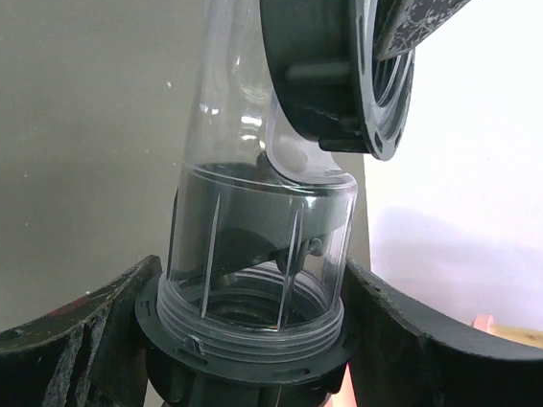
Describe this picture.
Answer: A robot's black gripper is around a clear plastic tube-shaped part with black rings, seen against a grey surface and a white area.
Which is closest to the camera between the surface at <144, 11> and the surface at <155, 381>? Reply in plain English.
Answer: The surface at <155, 381> is the nearer one.
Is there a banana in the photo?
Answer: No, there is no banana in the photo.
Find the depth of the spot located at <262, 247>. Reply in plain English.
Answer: About 9.4cm from the camera.
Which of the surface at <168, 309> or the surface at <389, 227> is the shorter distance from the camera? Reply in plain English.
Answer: The surface at <168, 309> is the nearer one.
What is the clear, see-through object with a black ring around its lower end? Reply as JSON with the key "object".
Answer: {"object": "clear plastic tube-shaped part"}
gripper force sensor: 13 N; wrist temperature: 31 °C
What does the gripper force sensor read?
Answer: 13 N
